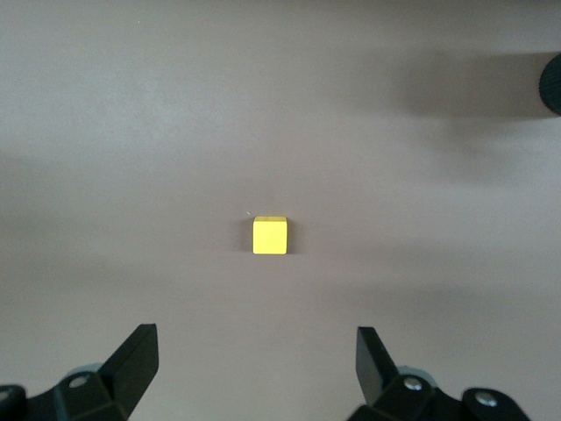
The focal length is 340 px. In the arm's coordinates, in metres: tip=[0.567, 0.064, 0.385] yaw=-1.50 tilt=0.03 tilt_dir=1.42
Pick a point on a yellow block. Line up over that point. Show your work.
Yellow block: pixel (269, 228)
Spot straight below the gripper: (280, 227)
Offset right in the image ≈ -0.016 m
Offset up in the image ≈ -0.002 m
Image right, in the arm's axes = (cos(yaw), sin(yaw)) = (cos(-1.50), sin(-1.50)) = (0.071, -0.997)
Image up, in the arm's axes = (-sin(yaw), cos(yaw)) = (0.997, 0.071)
Move = offset right × image right + offset up × image up = -0.016 × (0.071, -0.997) + (-0.002) × (0.997, 0.071) = (-0.003, 0.016) m
Goal = tip + move = (0.567, 0.064) + (-0.003, 0.016) = (0.564, 0.080) m
Distance to move = √((-0.003)² + 0.016²) = 0.016 m
Lined up already (within 0.02 m)? 0.016 < 0.02, so yes
